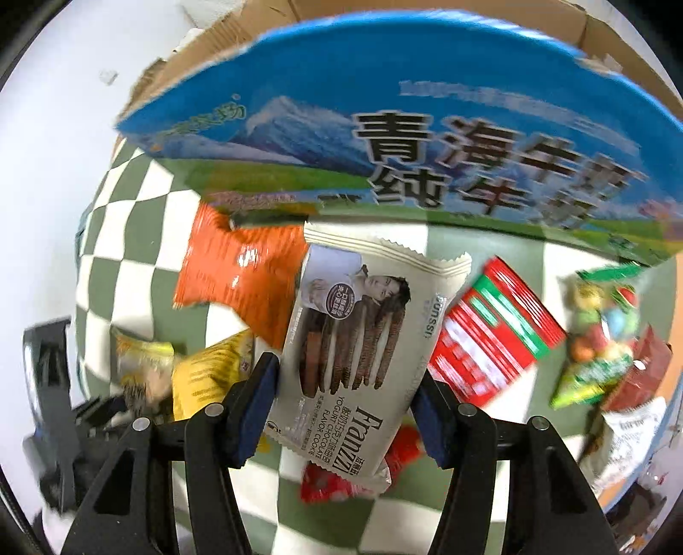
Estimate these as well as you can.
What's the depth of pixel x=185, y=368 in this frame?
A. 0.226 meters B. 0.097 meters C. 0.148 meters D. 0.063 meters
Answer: C.
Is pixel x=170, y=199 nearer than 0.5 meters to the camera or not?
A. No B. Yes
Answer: B.
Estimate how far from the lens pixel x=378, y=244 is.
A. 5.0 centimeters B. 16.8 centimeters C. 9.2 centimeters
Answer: C.
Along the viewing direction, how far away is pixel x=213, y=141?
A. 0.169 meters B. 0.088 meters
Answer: B.
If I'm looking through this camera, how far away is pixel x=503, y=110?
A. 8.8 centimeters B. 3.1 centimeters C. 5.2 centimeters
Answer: C.
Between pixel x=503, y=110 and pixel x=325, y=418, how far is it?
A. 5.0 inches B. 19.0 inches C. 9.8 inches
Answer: A.
